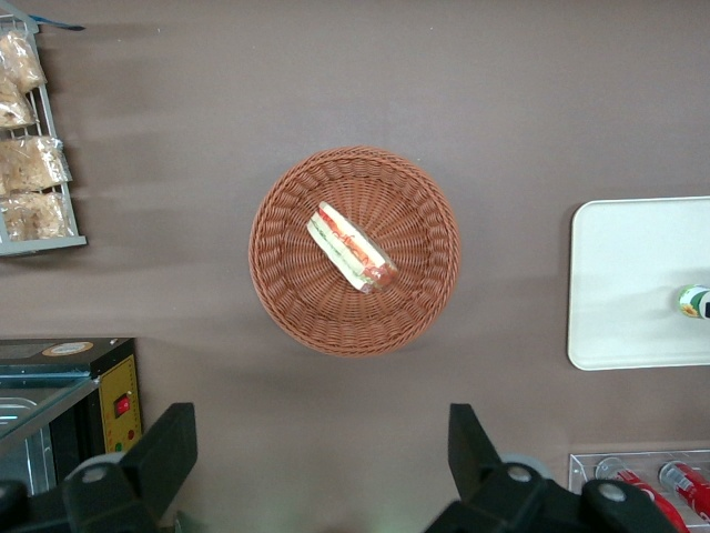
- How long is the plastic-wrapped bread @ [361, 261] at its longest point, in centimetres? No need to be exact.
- ~13cm
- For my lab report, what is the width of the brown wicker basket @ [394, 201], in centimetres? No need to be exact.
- ~28cm
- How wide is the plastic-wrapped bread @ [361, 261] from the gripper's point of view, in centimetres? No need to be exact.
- ~6cm
